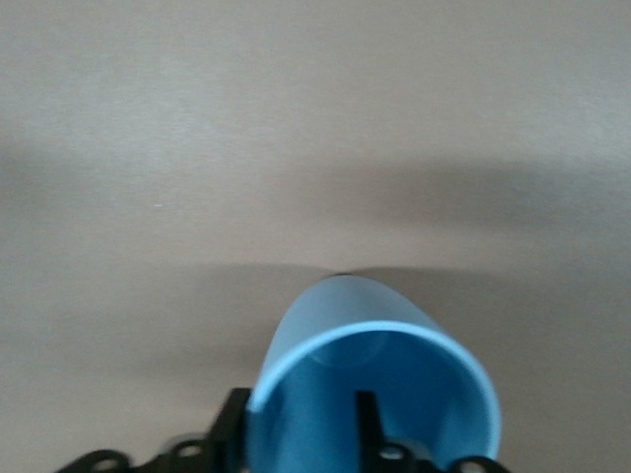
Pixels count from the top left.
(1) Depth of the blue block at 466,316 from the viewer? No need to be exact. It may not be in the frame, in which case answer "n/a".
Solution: n/a
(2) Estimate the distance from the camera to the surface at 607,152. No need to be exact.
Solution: Close to 22cm.
